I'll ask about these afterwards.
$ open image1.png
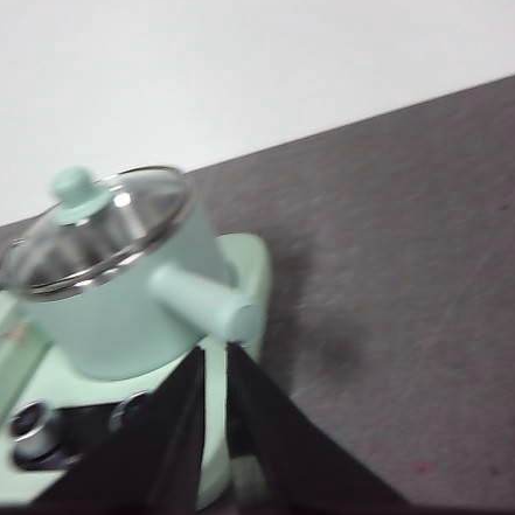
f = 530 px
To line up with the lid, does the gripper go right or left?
left

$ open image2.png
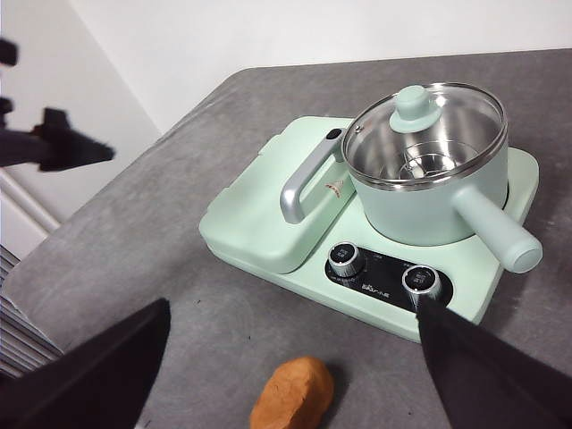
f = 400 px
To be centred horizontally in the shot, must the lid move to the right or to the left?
left

